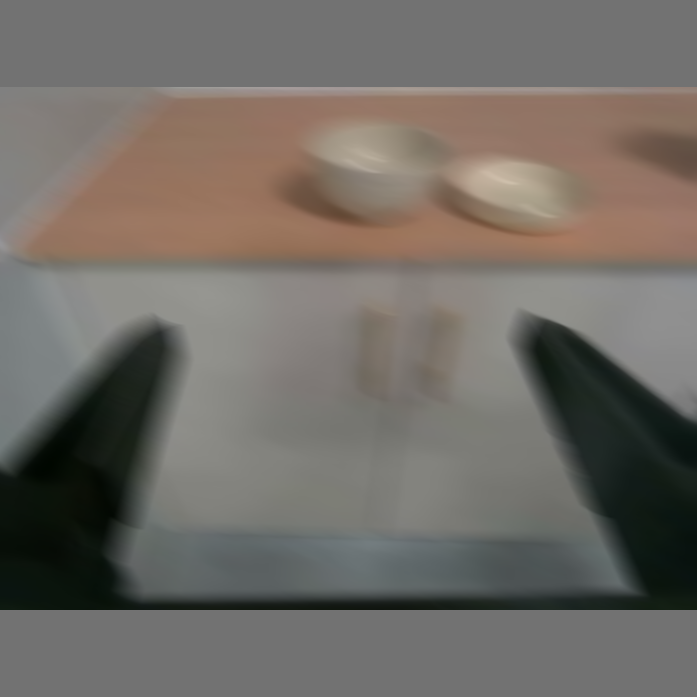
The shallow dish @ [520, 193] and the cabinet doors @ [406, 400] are 29.9 centimeters apart.
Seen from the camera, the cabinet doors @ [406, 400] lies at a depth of 66.4 centimeters.
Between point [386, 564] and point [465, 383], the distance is 57.5 centimeters.
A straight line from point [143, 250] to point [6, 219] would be 13.8 centimeters long.
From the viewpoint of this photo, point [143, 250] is 46.1 centimeters away.
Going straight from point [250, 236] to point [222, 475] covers 48.7 centimeters.
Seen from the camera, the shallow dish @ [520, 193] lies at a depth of 58.6 centimeters.
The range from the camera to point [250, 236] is 48.2 centimeters.
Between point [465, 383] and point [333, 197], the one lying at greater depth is point [465, 383].
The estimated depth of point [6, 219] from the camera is 44.4 centimeters.
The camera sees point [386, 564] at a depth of 102.3 centimeters.
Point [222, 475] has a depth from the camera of 81.1 centimeters.
